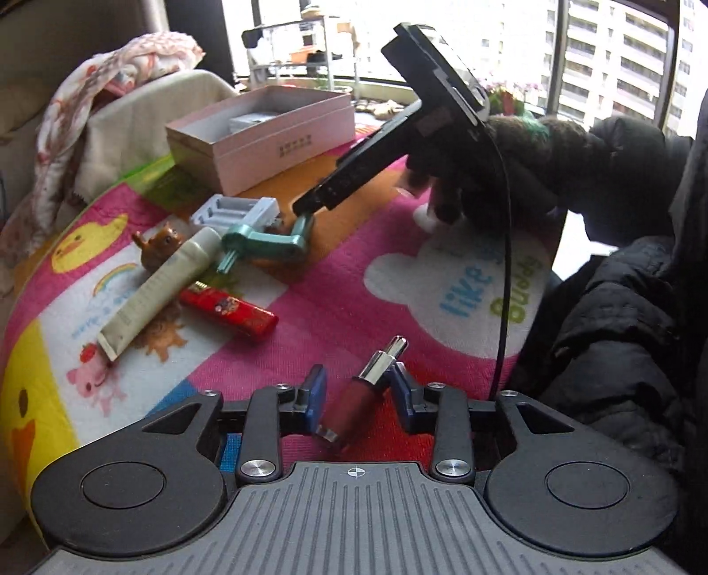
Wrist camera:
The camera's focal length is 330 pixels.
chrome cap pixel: (379, 365)
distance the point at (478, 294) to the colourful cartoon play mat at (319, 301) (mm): 111
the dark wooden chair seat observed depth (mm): not in frame
